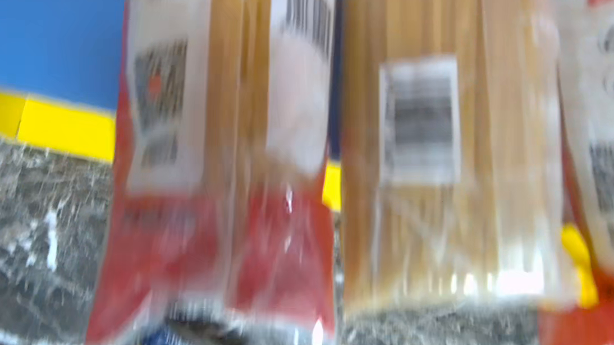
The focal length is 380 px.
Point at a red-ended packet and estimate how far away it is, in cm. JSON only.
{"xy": [218, 217], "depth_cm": 10.5}
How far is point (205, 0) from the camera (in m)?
0.114
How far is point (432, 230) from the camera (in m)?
0.119
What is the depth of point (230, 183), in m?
0.106
